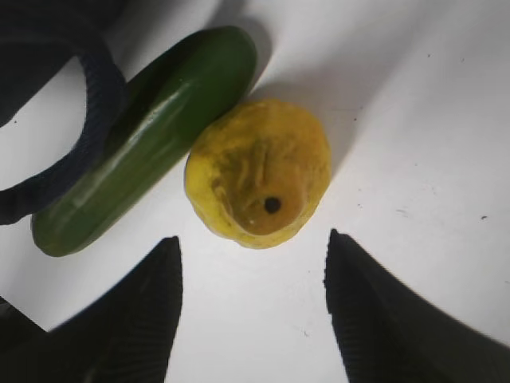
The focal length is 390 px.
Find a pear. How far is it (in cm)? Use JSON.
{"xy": [260, 171], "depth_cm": 15.8}
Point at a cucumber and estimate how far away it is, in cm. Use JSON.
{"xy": [147, 136], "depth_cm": 19.2}
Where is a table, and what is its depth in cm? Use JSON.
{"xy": [430, 120], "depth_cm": 19.6}
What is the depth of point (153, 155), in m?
0.199
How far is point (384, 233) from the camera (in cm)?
21.7
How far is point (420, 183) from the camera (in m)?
0.205
